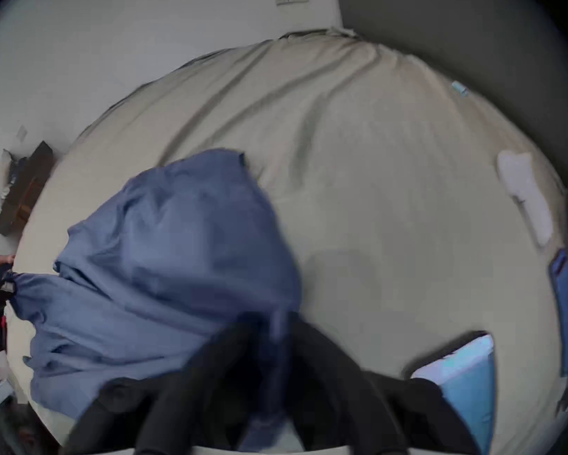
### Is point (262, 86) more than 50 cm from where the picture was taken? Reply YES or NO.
NO

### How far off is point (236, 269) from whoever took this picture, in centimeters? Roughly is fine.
13 cm

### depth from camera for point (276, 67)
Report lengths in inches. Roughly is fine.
15 in

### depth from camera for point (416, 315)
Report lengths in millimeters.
108 mm

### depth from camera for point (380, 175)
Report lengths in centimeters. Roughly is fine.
17 cm

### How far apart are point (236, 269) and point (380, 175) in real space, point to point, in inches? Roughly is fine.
6 in

